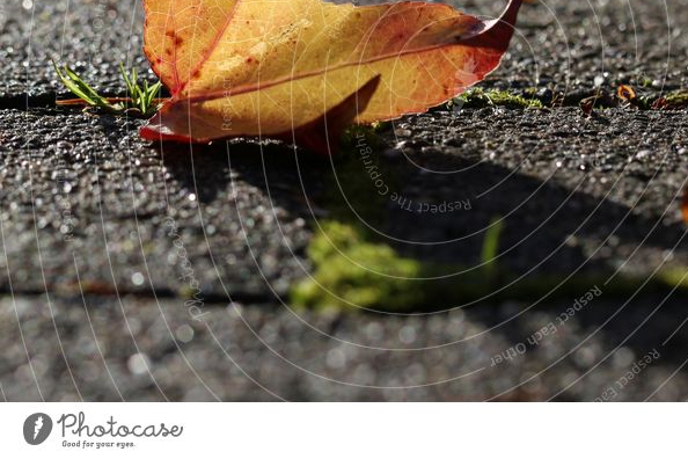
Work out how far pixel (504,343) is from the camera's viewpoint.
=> 320 millimetres
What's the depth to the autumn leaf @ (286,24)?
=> 381 millimetres
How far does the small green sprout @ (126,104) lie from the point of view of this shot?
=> 412 millimetres
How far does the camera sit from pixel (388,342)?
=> 321 millimetres
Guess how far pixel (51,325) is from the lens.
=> 322 millimetres
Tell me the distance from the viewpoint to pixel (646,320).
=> 325 millimetres
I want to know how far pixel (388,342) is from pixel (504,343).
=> 21 millimetres
